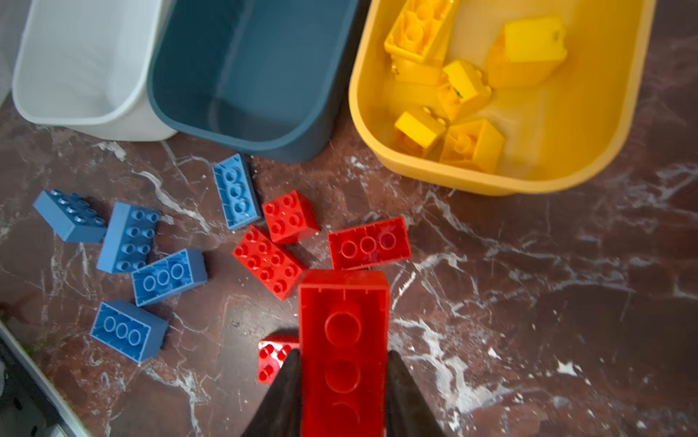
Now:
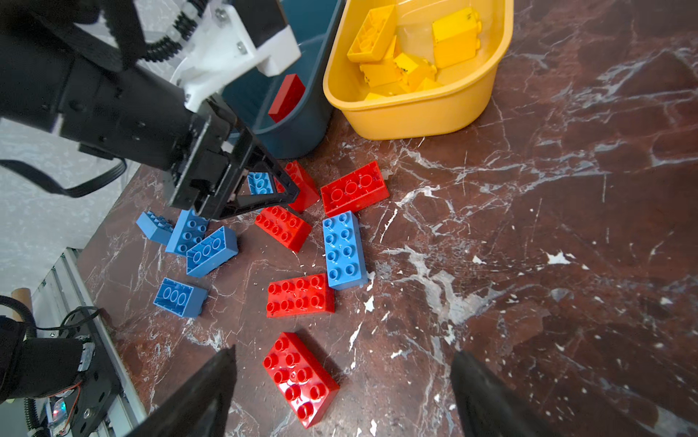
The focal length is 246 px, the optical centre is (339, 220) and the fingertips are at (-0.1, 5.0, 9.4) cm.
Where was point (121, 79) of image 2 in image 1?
out of view
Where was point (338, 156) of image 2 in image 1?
[345, 176]
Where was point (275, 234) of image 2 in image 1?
[264, 279]
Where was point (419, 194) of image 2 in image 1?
[442, 261]
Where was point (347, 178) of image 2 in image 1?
[363, 230]
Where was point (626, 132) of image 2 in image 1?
[662, 251]
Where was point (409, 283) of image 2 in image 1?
[421, 362]
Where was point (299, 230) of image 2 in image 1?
[296, 281]
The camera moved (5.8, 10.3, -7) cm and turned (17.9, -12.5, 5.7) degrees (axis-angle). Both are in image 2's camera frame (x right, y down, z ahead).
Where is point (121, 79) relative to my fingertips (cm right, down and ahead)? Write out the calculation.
Same point in image 1: out of view, so can't triangulate
Depth ≈ 14.1 cm
Right of the camera ≈ -12.5 cm
Down from the camera ≈ -7.5 cm
Offset = (right, down, depth) - fingertips = (-12.5, -7.5, 14.1) - (-0.1, 5.0, 9.4) = (-12.4, -12.5, 4.7) cm
Would the fingertips close on that exact spot? no
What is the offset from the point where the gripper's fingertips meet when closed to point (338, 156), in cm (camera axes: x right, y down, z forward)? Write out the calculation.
Same point in image 1: (345, 176)
Lens distortion: small
Corrected for the turn = (345, 176) rotated by (-17.9, 12.5, -5.7) degrees = (399, 250)
Parallax in y = 250 - 156 = 94 px
Pixels from centre = 250 - 220 = 30 px
Depth = (focal length × move down - pixels from centre × move ahead) / parallax = (246 × 10.3 - 30 × (-7)) / 94 = (2533.8 - (-210)) / 94 = 2743.8 / 94 = 29.2 cm
Right of the camera ≈ -0.2 cm
Down from the camera ≈ -7.0 cm
Offset = (right, down, depth) - fingertips = (-0.2, -7.0, 29.2) - (-0.1, 5.0, 9.4) = (-0.1, -12.0, 19.8) cm
Would the fingertips close on that exact spot? no
